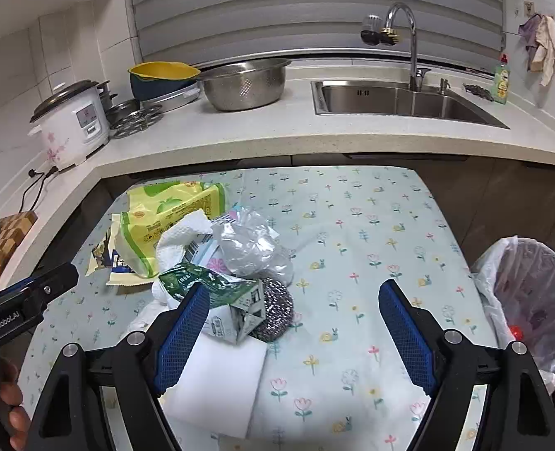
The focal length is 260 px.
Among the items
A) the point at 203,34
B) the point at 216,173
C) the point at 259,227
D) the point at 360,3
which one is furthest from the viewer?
the point at 203,34

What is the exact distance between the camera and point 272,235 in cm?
31.9

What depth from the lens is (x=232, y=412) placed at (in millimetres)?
173

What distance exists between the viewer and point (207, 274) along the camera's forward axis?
0.263 m

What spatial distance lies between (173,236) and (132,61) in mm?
1064

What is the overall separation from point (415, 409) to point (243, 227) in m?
0.248

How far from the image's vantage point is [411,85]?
0.747 meters

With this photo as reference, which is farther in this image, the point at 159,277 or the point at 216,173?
the point at 216,173

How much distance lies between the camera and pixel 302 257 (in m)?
0.333

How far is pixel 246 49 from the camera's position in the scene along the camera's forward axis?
2.801 feet

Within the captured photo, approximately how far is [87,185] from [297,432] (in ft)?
2.171

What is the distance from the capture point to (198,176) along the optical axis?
0.536m

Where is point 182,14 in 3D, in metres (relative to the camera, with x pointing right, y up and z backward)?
(-0.410, 0.859, -0.732)

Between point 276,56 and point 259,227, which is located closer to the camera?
point 259,227

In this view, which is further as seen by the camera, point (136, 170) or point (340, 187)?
point (136, 170)

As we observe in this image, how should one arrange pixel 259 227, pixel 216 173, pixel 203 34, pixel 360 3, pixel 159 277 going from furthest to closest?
pixel 203 34, pixel 360 3, pixel 216 173, pixel 259 227, pixel 159 277

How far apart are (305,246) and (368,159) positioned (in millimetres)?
256

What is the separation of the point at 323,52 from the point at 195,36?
53.2 cm

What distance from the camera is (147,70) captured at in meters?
0.787

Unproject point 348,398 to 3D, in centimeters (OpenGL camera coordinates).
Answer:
(6.3, -16.3, -19.3)

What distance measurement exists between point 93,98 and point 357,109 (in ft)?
2.976

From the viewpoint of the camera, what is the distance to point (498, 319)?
19.4 cm

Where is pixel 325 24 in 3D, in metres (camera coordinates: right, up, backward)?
(0.170, 0.780, -0.756)
